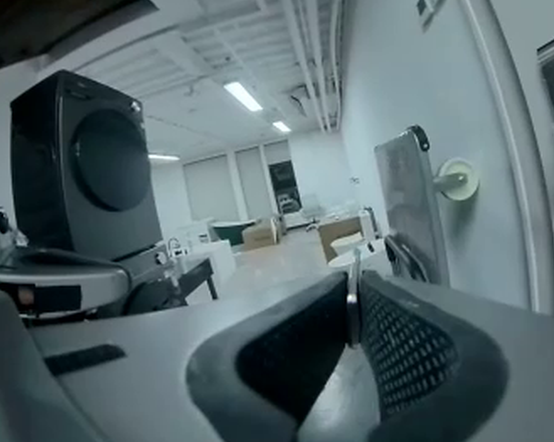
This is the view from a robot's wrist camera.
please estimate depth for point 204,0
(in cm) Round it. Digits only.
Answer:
137
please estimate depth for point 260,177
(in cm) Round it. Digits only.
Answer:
479
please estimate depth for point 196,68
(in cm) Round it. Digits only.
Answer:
234
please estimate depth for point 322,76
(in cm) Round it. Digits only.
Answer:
262
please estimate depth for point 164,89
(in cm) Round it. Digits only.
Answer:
279
